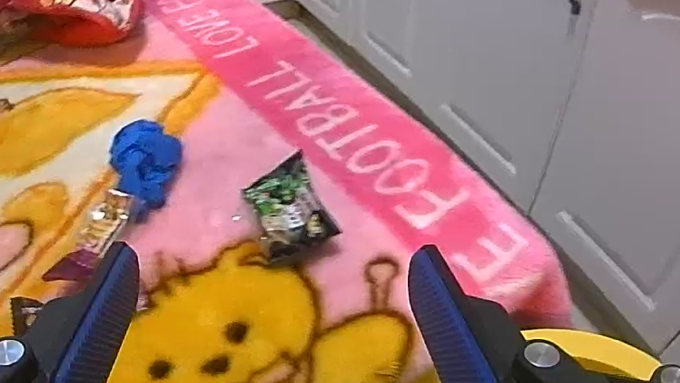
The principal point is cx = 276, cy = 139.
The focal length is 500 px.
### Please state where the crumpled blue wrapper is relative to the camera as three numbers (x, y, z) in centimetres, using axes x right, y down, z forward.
[-8.9, 2.2, 34.2]

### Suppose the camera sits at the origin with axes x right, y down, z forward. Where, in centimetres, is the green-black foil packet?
[1.1, 5.1, 31.3]

